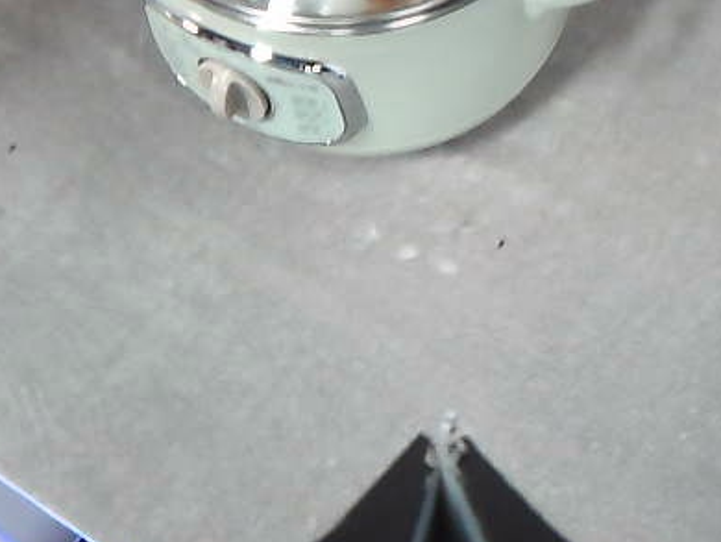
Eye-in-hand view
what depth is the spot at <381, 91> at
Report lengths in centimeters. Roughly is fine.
Around 41cm
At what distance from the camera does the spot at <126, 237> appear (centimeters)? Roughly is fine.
Around 50cm
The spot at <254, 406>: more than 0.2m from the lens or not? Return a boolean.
True
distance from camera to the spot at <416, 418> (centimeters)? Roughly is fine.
Around 45cm
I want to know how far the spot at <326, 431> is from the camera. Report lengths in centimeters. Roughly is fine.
Around 45cm
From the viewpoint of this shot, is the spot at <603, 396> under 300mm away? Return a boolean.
False
